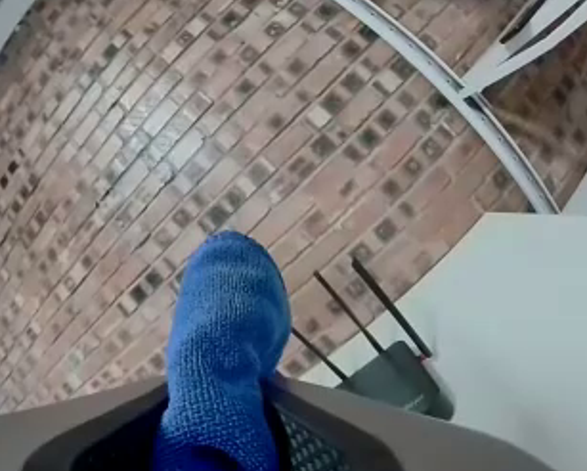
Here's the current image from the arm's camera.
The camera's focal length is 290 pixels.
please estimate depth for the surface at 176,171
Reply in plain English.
Its depth is about 701 mm.

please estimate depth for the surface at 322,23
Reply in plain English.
Its depth is about 664 mm.

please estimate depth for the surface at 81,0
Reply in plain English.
Its depth is about 659 mm.

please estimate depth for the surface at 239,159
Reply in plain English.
Its depth is about 696 mm.

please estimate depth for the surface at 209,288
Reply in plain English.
Its depth is about 100 mm.

